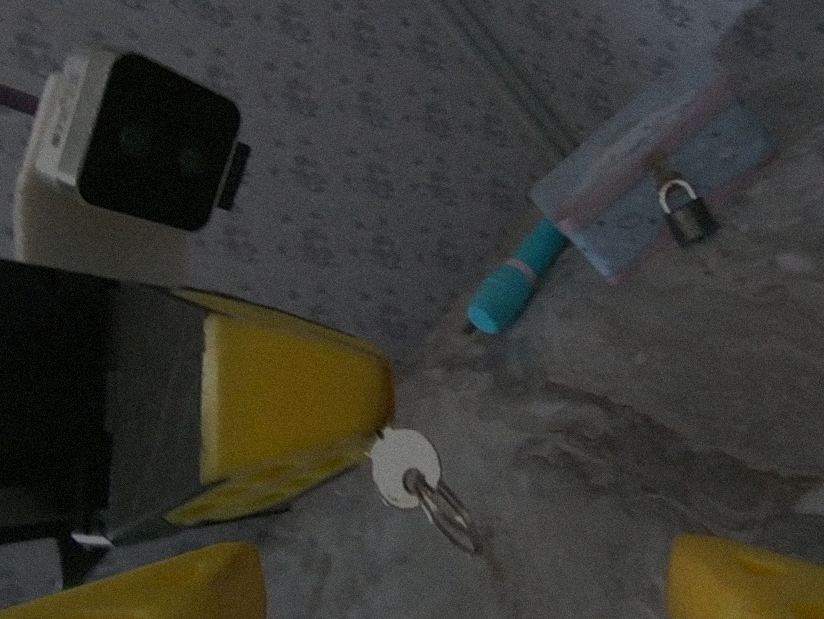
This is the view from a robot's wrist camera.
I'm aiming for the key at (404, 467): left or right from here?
left
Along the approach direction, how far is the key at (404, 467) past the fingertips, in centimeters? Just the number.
4.2
